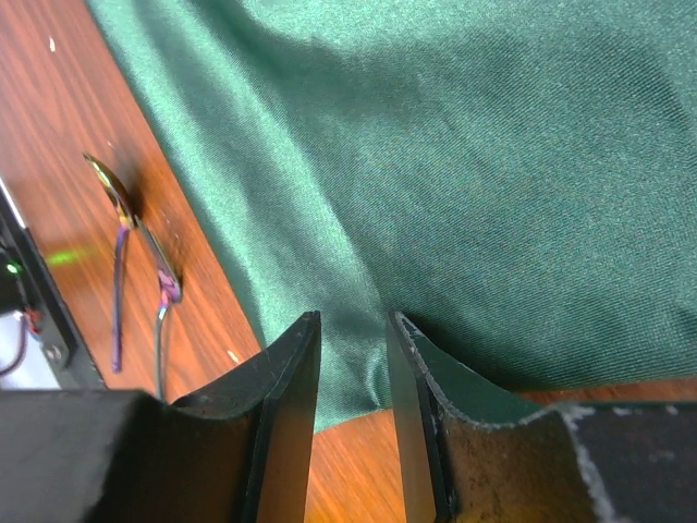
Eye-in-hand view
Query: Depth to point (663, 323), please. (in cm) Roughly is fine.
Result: Approximately 9 cm.
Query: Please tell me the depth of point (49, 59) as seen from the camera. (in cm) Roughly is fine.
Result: Roughly 28 cm.
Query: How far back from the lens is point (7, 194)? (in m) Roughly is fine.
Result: Point (7, 194) sits about 0.42 m away.
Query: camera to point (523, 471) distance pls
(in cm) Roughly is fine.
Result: Close to 4 cm.
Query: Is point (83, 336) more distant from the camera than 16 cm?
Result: yes
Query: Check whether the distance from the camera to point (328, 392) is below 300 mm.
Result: yes
